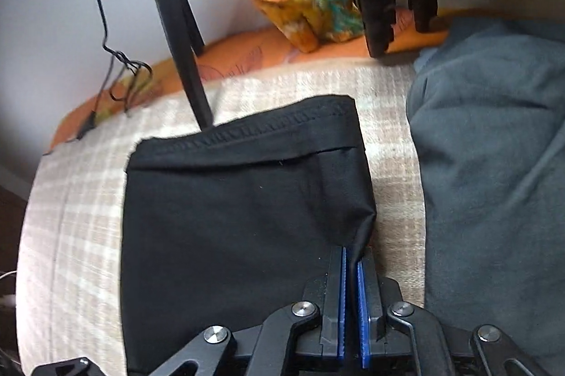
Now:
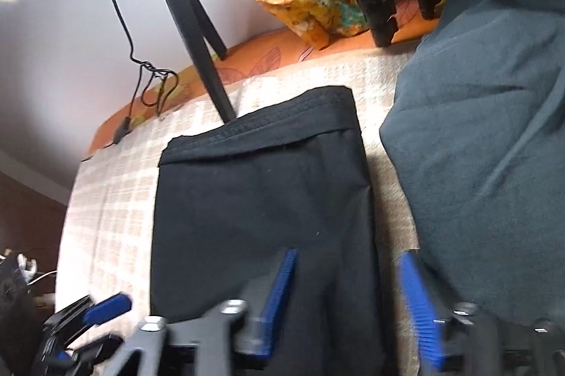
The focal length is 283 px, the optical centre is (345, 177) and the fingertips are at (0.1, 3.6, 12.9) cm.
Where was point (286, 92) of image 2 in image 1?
[271, 97]
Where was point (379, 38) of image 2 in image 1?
[375, 47]
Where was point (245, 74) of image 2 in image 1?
[223, 73]
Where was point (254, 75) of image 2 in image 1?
[234, 75]
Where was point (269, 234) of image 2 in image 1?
[261, 257]
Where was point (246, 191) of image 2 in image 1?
[234, 208]
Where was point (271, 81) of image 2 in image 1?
[253, 83]
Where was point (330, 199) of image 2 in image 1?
[328, 221]
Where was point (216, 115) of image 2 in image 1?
[191, 117]
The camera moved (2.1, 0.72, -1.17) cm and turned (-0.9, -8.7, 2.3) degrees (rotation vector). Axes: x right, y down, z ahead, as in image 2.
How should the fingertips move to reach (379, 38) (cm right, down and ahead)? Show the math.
Match in image 1: (375, 47)
Lens distortion: large, but it has little effect on this depth
With the camera's turn undone = (375, 47) rotated by (0.9, 8.7, -2.3) degrees = (414, 36)
Parallax in x = 414 − 379 = 35 px
Pixels from centre = 414 − 345 = 69 px
Depth = (focal length × move right − pixels from centre × move ahead) ÷ parallax = (283 × 2.1 − 69 × (-1.17)) ÷ 35 = (594.3 − (-80.73)) ÷ 35 = 675.03 ÷ 35 = 19.3 cm
Right of the camera ≈ 2.6 cm
Down from the camera ≈ -10.5 cm
Offset = (right, down, depth) − fingertips = (2.6, -10.5, 19.3) − (0.1, 3.6, 12.9) = (2.5, -14.1, 6.4) cm
Between the fingers? no
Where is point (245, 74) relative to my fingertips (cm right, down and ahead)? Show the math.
Match in image 1: (223, 73)
Lens distortion: too large to triangulate
Depth by eye ≈ 27.4 cm
Right of the camera ≈ -10.7 cm
Down from the camera ≈ -11.1 cm
Offset = (right, down, depth) − fingertips = (-10.7, -11.1, 27.4) − (0.1, 3.6, 12.9) = (-10.8, -14.7, 14.5) cm
Between the fingers? no
